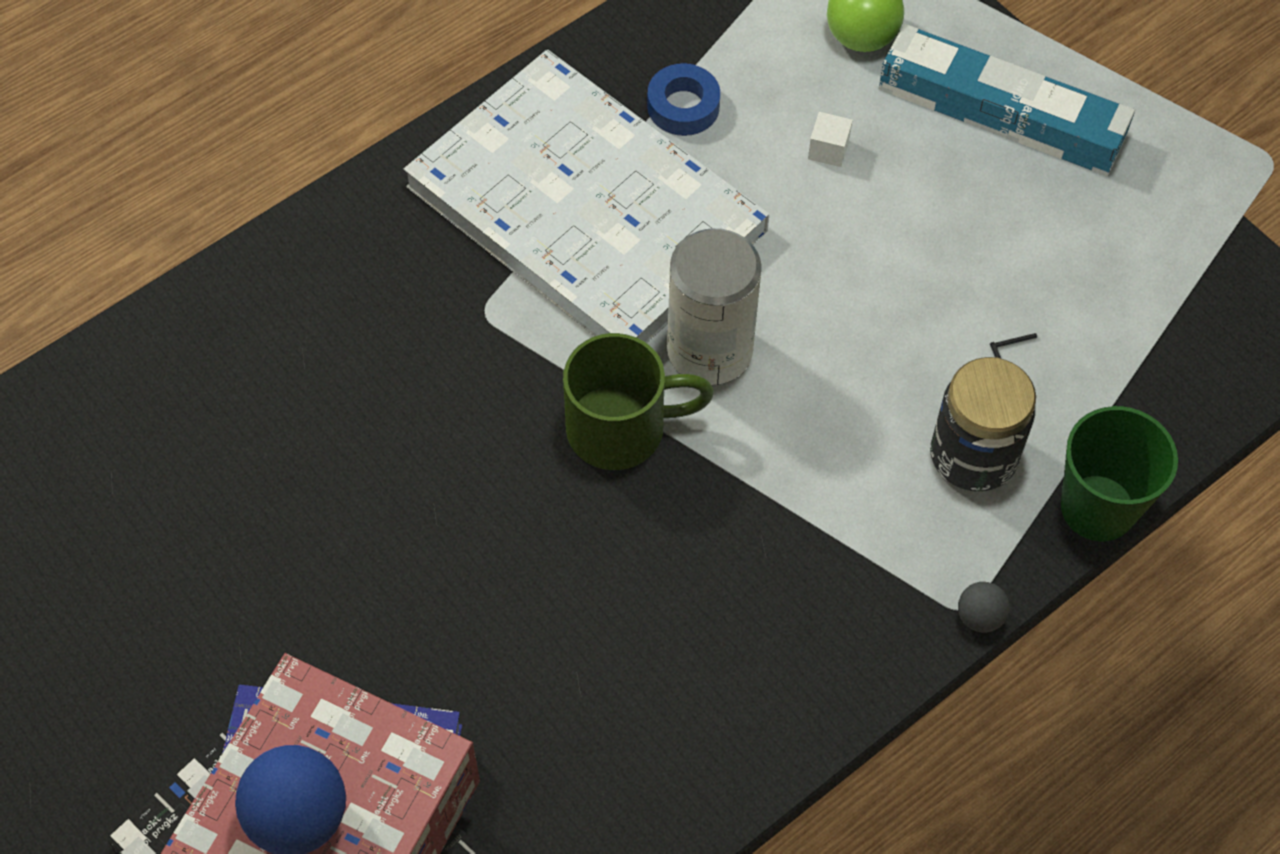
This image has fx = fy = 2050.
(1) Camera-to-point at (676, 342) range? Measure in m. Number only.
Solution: 1.53
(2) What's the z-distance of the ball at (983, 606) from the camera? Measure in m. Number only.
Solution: 1.44
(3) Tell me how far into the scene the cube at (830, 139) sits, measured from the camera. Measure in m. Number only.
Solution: 1.64
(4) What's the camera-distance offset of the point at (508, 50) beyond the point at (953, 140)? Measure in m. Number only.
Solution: 1.14
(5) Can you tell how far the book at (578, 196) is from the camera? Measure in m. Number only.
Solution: 1.62
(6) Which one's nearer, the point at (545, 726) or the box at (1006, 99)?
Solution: point at (545, 726)
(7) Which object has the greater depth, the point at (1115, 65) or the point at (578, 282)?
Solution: point at (1115, 65)
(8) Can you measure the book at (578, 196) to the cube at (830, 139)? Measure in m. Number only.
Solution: 0.21
